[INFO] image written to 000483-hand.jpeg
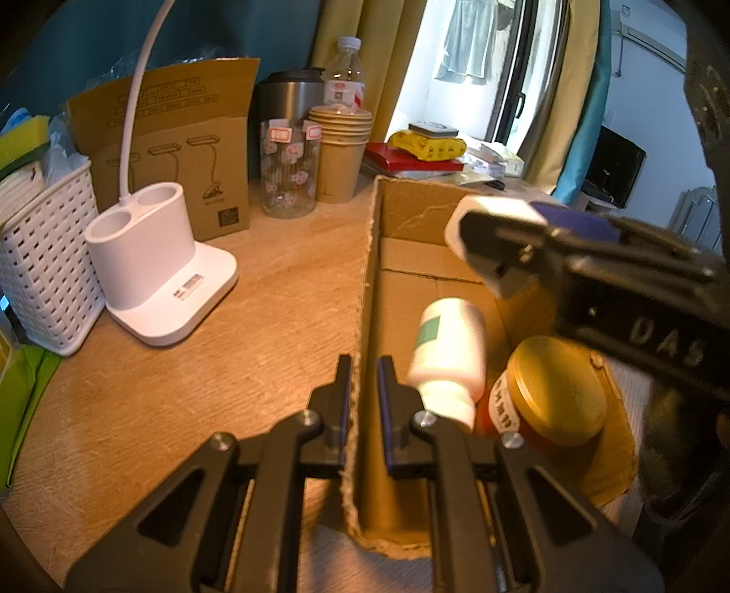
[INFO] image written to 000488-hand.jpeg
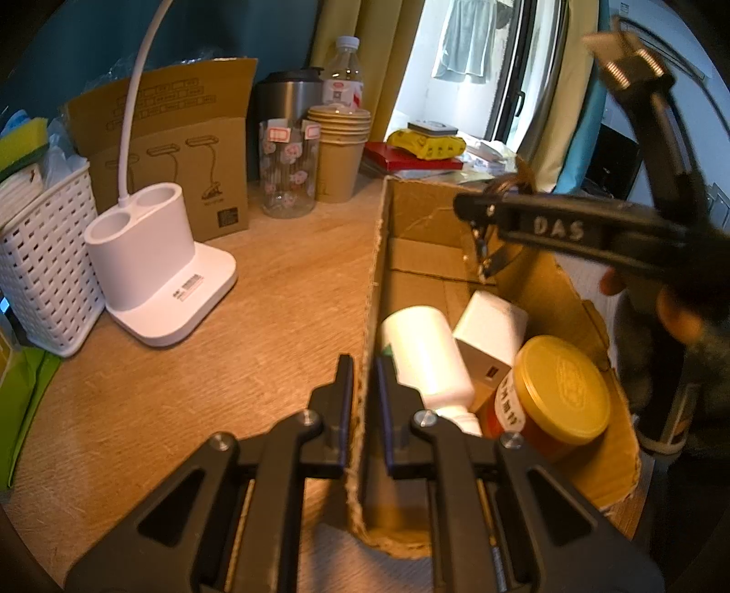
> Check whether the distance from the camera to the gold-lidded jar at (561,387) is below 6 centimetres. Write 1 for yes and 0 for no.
0
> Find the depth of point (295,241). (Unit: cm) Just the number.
26.3
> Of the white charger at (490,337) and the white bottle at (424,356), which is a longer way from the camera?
white charger
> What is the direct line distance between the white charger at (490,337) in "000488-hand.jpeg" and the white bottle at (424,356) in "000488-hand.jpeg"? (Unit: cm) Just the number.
5.5
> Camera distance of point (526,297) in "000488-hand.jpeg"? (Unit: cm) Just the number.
18.9
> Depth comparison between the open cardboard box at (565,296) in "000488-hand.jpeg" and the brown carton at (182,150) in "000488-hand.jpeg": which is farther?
brown carton
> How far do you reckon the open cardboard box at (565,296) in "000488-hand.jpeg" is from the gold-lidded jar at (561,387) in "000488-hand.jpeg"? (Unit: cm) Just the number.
8.3
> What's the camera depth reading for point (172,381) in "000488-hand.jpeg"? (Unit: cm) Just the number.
13.8
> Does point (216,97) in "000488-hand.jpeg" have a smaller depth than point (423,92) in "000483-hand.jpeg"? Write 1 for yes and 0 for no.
1
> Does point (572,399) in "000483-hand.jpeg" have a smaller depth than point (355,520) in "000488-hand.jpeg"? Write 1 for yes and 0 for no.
0
